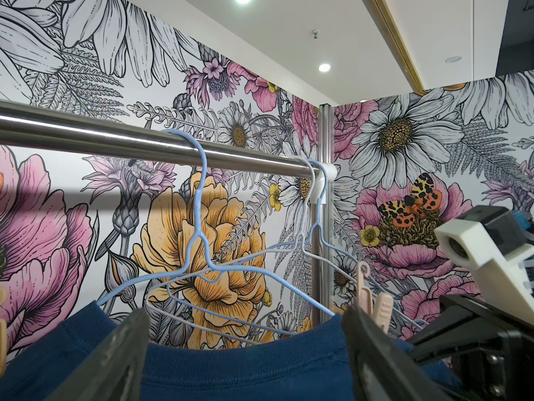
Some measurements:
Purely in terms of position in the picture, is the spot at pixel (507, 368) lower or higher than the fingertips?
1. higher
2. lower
2.
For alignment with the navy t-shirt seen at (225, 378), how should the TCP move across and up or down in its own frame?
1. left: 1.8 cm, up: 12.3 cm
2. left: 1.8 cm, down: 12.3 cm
2.
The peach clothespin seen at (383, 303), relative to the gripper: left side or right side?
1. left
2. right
2.
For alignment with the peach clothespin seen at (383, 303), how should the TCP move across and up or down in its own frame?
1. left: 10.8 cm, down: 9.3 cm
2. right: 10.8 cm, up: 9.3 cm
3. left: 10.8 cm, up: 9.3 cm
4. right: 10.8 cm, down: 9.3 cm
4.
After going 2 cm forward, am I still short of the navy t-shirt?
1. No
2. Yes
2.
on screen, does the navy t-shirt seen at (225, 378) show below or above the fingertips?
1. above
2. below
2.
